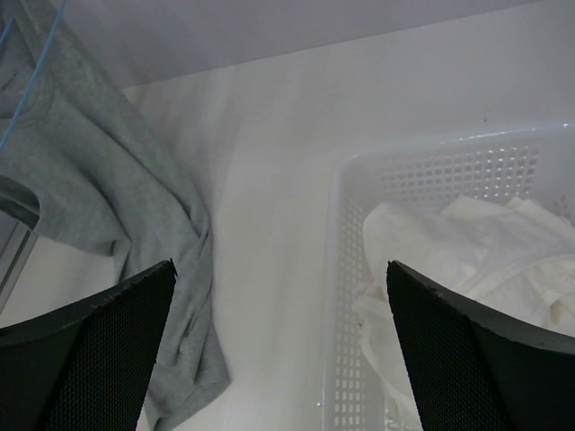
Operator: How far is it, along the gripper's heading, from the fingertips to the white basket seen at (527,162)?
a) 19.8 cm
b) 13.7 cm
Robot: a) 19.8 cm
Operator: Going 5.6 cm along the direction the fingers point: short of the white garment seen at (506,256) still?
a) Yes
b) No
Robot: a) Yes
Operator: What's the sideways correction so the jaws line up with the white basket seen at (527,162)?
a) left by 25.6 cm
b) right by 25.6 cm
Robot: b) right by 25.6 cm
